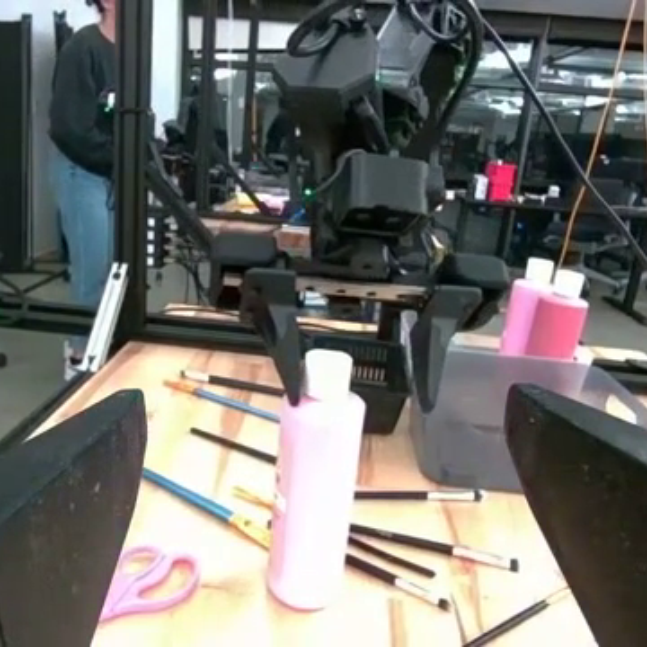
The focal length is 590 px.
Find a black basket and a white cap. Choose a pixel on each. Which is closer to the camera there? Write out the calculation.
Black basket: pixel (378, 356), depth ~ 72.9 cm
White cap: pixel (326, 362), depth ~ 33.3 cm
Comparison: 33.3 < 72.9
Closer to the camera: white cap
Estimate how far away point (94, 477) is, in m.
0.084
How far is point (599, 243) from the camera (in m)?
4.553
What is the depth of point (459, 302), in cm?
35.7
